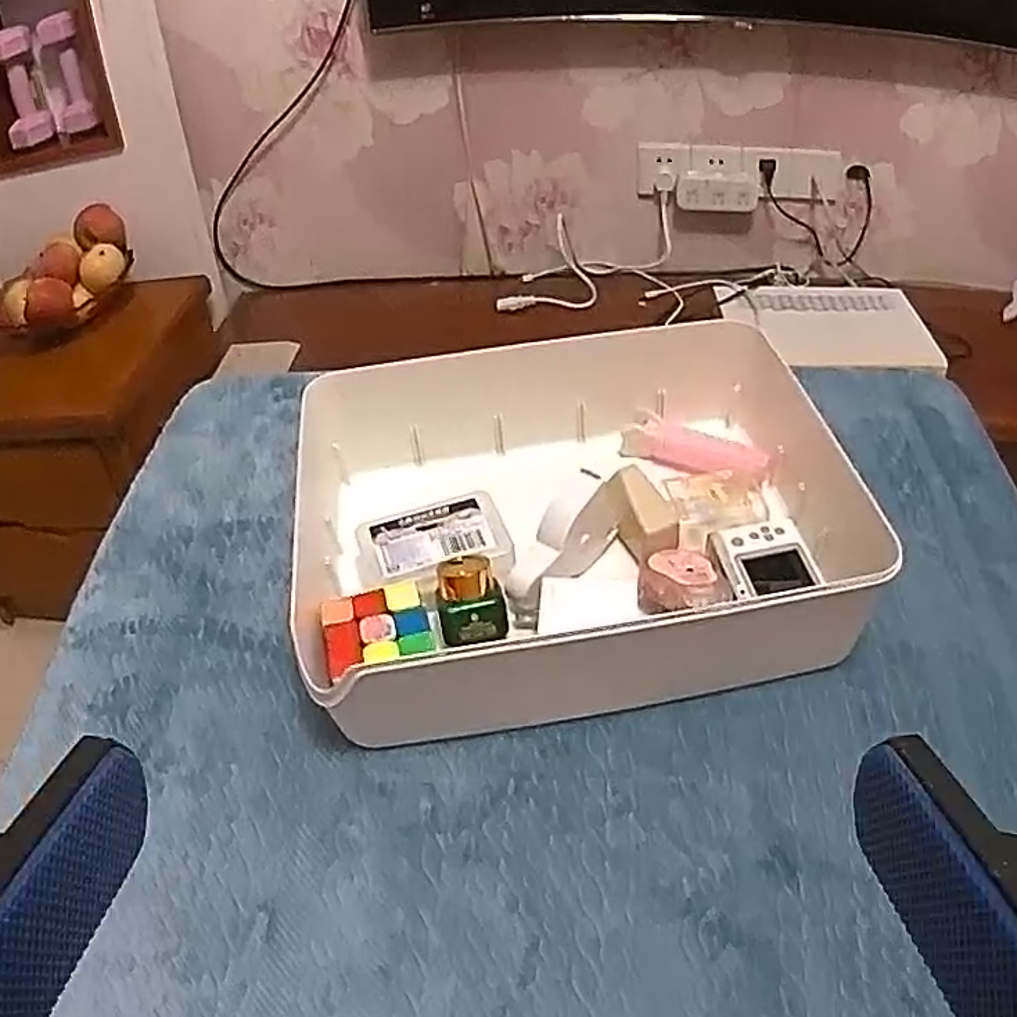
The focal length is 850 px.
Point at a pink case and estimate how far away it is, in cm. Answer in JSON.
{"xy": [699, 448], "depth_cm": 56.3}
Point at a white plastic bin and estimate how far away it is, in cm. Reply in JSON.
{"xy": [602, 676], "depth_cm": 41.5}
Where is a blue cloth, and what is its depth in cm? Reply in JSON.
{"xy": [560, 960], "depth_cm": 34.7}
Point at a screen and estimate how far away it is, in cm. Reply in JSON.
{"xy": [771, 561], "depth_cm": 48.1}
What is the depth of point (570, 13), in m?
1.066
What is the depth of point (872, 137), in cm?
117.8
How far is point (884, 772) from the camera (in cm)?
10.3
